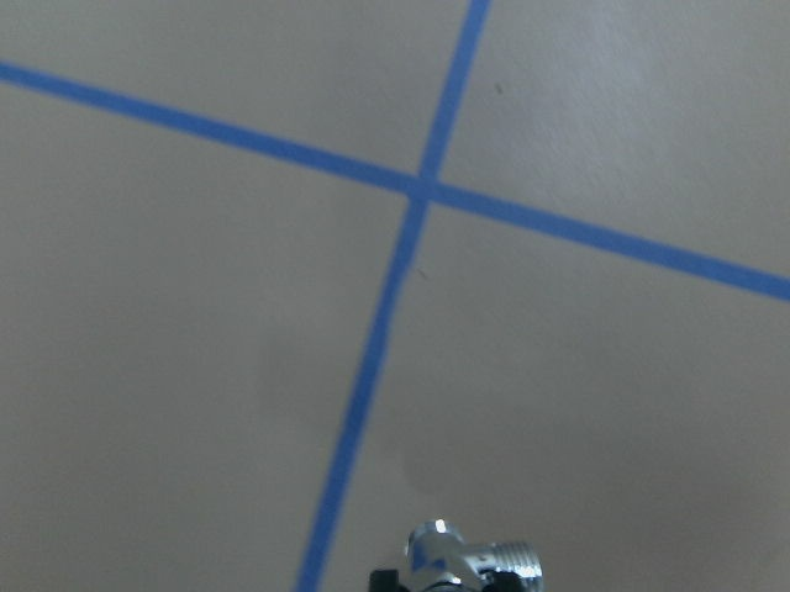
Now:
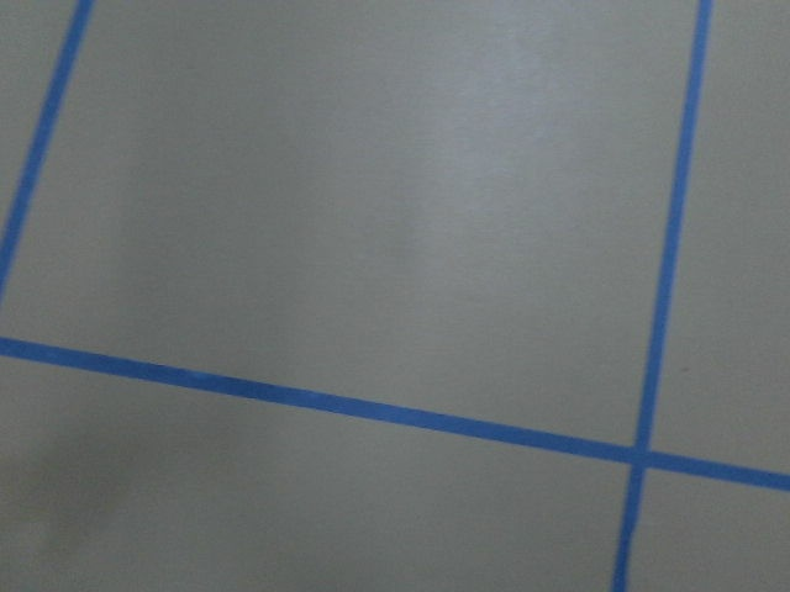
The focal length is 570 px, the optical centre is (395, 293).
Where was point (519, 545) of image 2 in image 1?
[359, 294]
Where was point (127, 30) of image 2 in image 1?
out of view
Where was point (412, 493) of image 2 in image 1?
[237, 223]
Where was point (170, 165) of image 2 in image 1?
out of view
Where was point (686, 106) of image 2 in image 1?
out of view
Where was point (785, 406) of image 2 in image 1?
[749, 155]
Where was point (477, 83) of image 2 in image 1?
out of view
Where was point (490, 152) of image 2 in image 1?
out of view
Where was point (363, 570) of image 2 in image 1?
[169, 302]
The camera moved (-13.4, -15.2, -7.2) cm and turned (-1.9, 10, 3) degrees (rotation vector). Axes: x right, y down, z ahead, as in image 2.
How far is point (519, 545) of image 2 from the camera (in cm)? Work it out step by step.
Match in image 1: (359, 294)
Lens distortion: small
Corrected for the turn = (359, 294) rotated by (1.9, -10, -3) degrees = (257, 279)
Shift in y = 279 - 545 = -266 px
Pixels from centre = 279 - 293 = -14 px
Depth = (focal length · move down - pixels from centre · move ahead) / shift = (570 · (-15.2) - (-14) · (-7.2)) / (-266) = (-8664 - 100.8) / (-266) = -8764.8 / (-266) = 33.0 cm
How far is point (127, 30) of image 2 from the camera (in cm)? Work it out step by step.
Match in image 1: out of view, so can't triangulate
Depth by eye ≈ 34.6 cm
